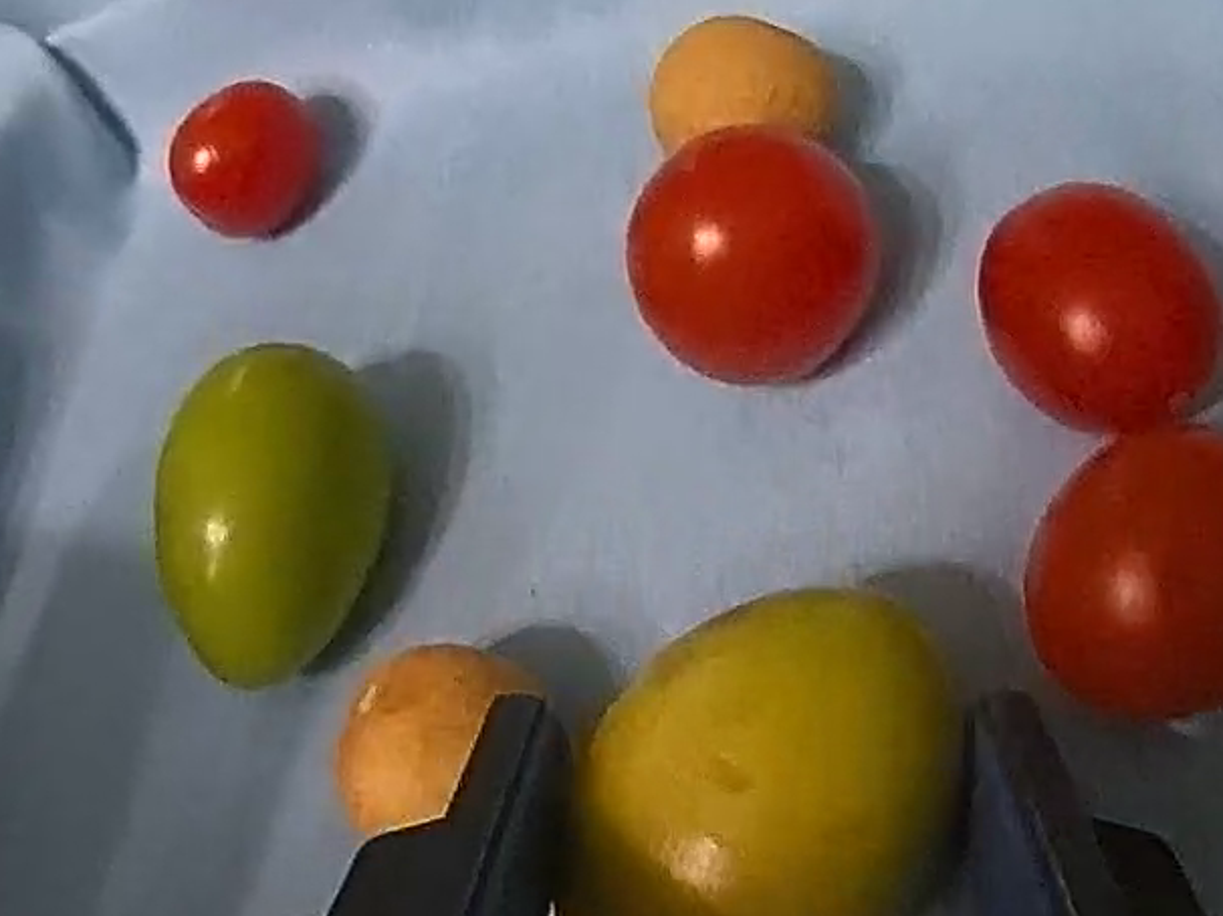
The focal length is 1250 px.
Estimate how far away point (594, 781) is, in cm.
11.0
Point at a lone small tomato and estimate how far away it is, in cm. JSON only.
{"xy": [241, 156], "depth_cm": 19.9}
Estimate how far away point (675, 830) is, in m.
0.103
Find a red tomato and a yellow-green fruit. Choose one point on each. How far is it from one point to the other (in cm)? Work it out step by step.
Red tomato: at (1169, 569), depth ≈ 10.9 cm
Yellow-green fruit: at (765, 812), depth ≈ 10.2 cm
Offset across the image ≈ 4.2 cm
Depth offset = 10.9 − 10.2 = 0.7 cm
Distance = √(offset across the image² + depth offset²) = √(4.2² + 0.7²) = 4.3 cm
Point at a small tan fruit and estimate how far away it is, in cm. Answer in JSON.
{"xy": [418, 731], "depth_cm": 12.7}
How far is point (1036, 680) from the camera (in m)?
0.129
